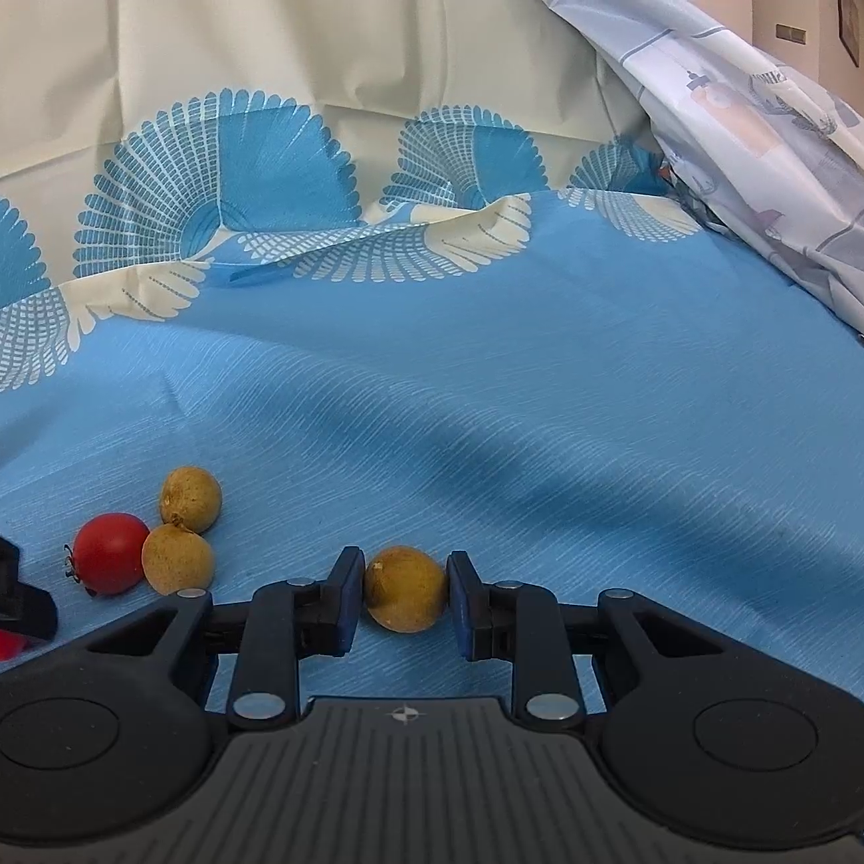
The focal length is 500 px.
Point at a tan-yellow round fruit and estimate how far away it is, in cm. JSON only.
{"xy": [407, 589], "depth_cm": 12.4}
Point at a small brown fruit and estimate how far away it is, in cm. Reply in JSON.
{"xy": [189, 502], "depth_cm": 16.6}
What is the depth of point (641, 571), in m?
0.151
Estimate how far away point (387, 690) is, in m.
0.127
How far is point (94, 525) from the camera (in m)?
0.152
